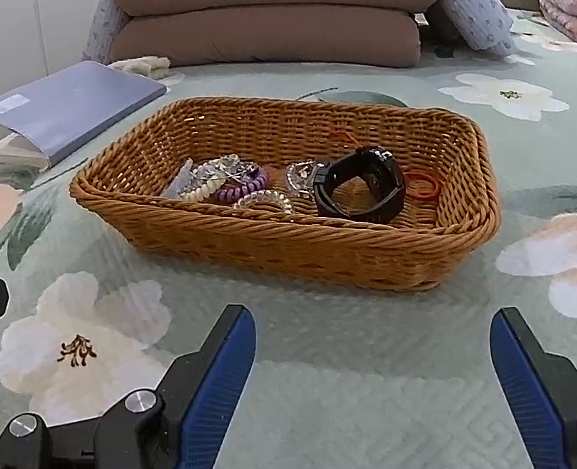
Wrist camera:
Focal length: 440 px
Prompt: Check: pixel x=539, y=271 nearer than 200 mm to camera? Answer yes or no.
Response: No

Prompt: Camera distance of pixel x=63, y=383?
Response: It's about 227 mm away.

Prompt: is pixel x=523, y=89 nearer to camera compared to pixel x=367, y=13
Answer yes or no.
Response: Yes

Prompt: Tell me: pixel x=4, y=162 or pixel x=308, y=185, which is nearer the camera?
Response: I'd say pixel x=308, y=185.

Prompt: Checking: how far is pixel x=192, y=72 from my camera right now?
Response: Roughly 728 mm.

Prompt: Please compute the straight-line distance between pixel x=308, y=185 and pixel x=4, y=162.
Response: Around 437 mm.

